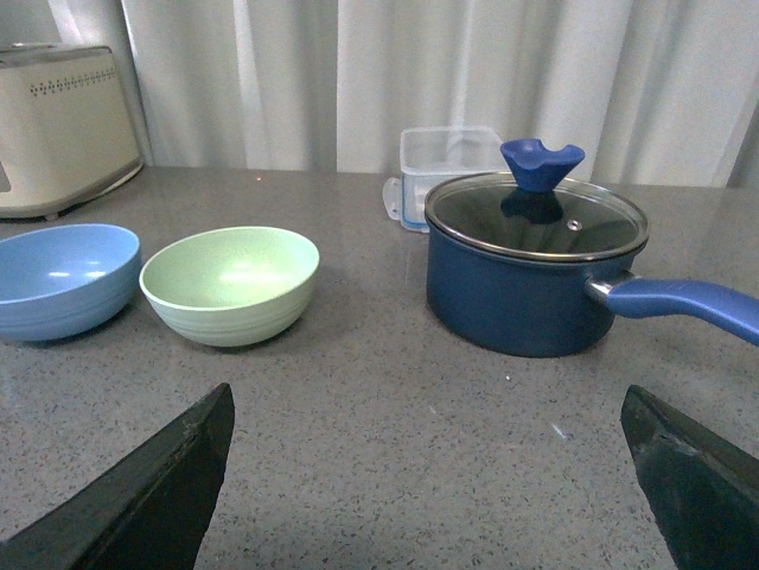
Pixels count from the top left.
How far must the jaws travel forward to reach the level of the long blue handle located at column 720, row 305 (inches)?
5.2 in from the fingertips.

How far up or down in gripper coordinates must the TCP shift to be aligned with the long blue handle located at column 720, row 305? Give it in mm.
The up/down move of the end effector in its own frame that lines it up with the long blue handle located at column 720, row 305 is 60 mm down.

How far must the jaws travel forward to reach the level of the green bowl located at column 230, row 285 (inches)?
11.3 in from the fingertips.

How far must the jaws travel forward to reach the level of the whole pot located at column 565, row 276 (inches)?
7.7 in from the fingertips.

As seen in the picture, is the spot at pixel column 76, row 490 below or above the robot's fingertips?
The spot at pixel column 76, row 490 appears below the robot's fingertips in the picture.

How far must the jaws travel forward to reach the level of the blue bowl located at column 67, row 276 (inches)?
11.4 in from the fingertips.

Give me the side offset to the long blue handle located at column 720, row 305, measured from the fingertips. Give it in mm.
170 mm right to line up with the long blue handle located at column 720, row 305.

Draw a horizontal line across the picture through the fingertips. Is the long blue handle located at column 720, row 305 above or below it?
In the picture, the long blue handle located at column 720, row 305 is above the fingertips.

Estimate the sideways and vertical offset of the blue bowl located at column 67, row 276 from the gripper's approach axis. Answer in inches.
To line the gripper up with the blue bowl located at column 67, row 276 in its own frame, it should move 11.3 in left and 5.0 in down.

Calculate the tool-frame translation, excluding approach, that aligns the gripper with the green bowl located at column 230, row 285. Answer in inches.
To center the green bowl located at column 230, row 285 on the tool axis, the gripper moves 5.6 in left and 5.3 in down.

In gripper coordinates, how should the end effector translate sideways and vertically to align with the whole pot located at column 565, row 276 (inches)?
The in-plane displacement from the gripper axis to the whole pot located at column 565, row 276 amounts to 4.4 in right and 3.0 in down.

